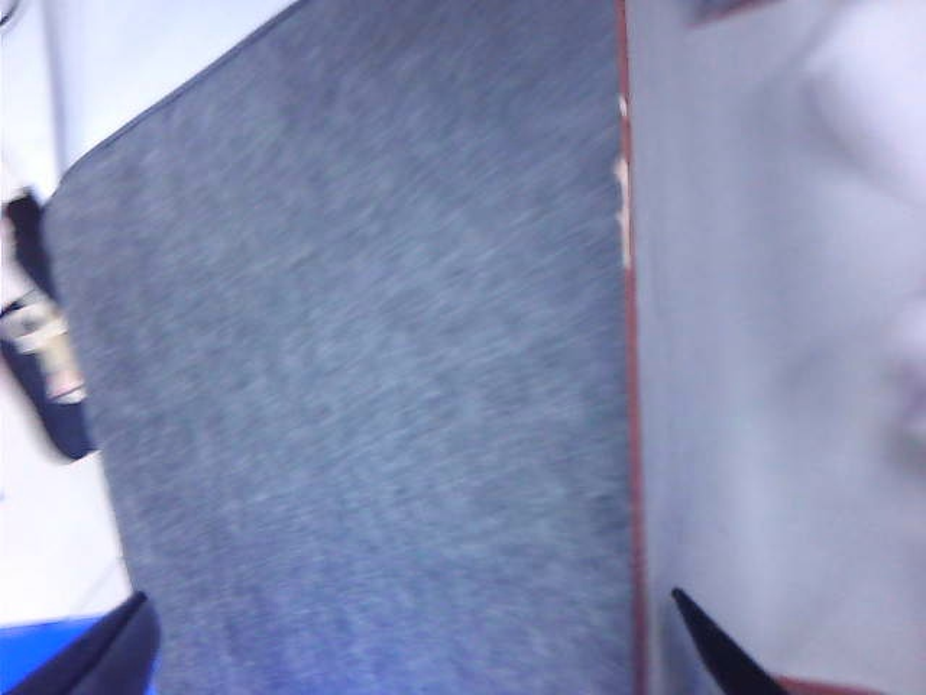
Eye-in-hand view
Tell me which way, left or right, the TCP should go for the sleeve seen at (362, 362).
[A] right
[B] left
B
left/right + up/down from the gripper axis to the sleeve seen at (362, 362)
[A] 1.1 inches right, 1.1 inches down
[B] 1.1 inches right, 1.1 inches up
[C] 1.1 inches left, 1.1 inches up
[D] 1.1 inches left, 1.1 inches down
D
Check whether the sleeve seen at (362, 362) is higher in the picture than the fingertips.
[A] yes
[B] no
A
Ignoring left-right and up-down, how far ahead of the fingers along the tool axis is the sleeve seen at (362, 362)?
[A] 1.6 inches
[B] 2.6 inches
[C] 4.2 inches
C
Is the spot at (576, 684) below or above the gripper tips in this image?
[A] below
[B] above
A
